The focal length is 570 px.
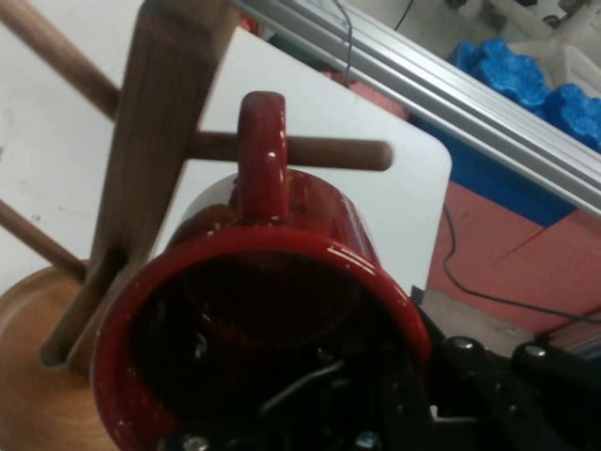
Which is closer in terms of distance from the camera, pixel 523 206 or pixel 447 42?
pixel 523 206

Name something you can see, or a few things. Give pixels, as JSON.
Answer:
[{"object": "red mug", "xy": [272, 311]}]

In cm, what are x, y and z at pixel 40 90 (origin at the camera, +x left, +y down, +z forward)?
(22.6, -11.7, 49.9)

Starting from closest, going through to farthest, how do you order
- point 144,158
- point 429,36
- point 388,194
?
point 144,158 < point 388,194 < point 429,36

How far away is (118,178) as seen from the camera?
190 mm

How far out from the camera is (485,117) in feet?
2.720

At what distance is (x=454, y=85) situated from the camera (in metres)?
0.819

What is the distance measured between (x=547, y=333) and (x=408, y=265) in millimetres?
903

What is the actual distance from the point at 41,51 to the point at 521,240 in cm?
104.0

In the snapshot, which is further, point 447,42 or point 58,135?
point 447,42

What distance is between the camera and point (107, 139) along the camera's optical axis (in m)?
0.501

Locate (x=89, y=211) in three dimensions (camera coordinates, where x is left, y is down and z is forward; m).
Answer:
(0.171, -0.010, 0.463)

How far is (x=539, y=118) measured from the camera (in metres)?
0.874

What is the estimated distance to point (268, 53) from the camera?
2.059 feet

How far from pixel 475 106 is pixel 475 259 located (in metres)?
0.433

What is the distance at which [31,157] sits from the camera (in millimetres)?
466

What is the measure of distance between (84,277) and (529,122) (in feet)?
2.492

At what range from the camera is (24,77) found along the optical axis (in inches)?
19.62
